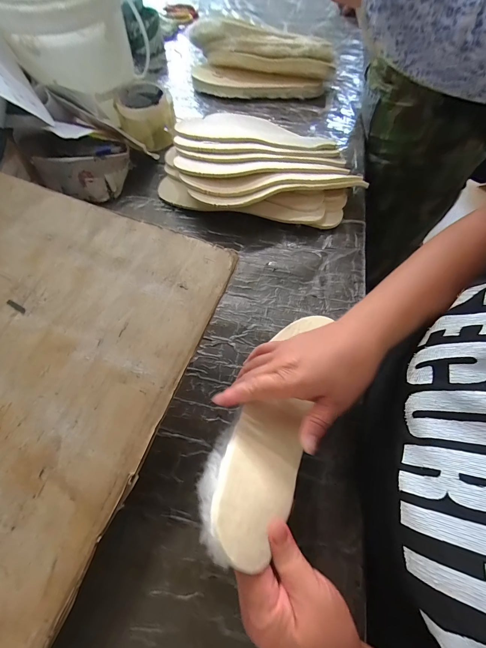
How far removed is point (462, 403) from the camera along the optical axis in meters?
0.21

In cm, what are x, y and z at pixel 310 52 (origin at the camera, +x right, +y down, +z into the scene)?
(12.7, -51.6, 57.1)

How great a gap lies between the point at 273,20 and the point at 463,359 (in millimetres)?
957

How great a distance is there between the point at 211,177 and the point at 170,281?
0.22 m

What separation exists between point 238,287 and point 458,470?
1.048ft

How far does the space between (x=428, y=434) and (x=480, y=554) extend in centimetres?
7.0

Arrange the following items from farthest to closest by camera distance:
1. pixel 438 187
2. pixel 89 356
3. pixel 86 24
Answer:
pixel 438 187, pixel 86 24, pixel 89 356

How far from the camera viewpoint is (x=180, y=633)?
0.27m

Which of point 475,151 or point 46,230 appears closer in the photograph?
point 46,230

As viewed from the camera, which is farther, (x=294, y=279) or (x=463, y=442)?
(x=294, y=279)

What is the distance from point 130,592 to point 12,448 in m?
0.17

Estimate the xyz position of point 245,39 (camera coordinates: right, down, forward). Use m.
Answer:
(0.006, -0.563, 0.595)

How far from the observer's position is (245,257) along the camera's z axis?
1.488ft

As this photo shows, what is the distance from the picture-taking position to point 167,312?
301 millimetres

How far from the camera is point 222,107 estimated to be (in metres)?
0.61

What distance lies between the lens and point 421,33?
34.4 centimetres

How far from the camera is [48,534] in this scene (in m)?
0.24

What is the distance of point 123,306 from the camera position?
1.009 feet

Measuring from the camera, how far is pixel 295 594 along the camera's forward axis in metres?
0.21

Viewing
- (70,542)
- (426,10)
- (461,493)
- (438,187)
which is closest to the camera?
(461,493)

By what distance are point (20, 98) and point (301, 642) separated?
0.66 m

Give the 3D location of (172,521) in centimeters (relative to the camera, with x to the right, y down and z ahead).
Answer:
(-7.3, 20.5, 31.2)
